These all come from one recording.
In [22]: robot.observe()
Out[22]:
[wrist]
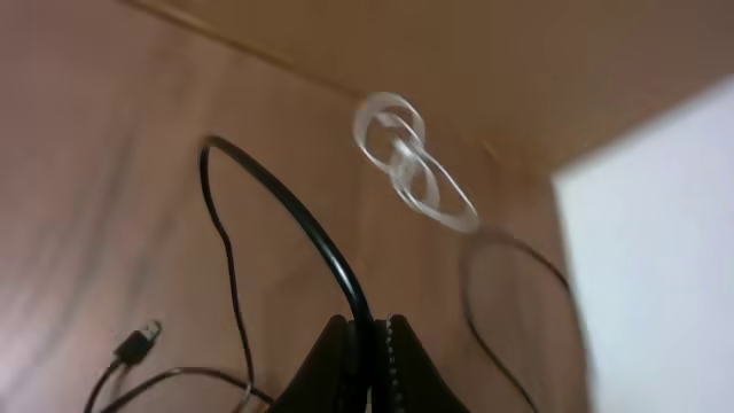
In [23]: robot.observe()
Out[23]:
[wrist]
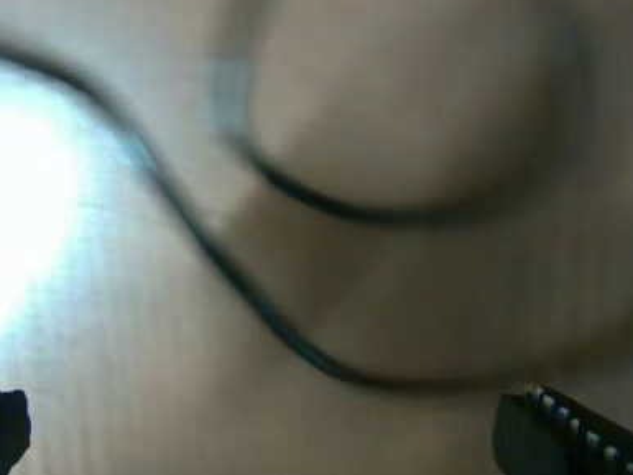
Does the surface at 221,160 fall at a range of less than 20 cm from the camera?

Yes

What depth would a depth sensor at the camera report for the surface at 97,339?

16.7 cm

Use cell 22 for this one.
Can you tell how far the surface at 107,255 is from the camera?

31.5 cm

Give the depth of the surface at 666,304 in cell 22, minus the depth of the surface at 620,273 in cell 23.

23.7 cm

